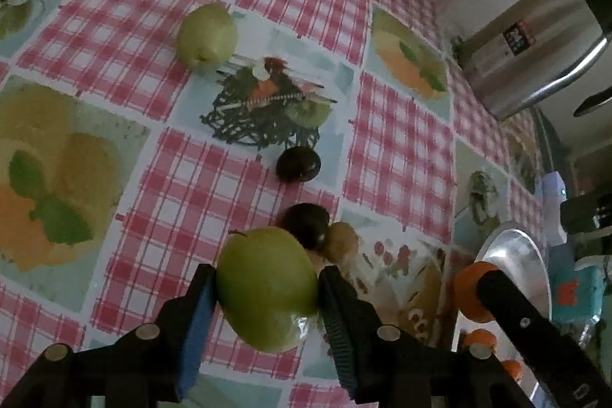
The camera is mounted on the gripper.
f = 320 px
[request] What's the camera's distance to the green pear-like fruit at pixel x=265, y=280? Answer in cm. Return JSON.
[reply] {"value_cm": 10.4}
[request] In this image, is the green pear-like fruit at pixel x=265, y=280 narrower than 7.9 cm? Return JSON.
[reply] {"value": true}
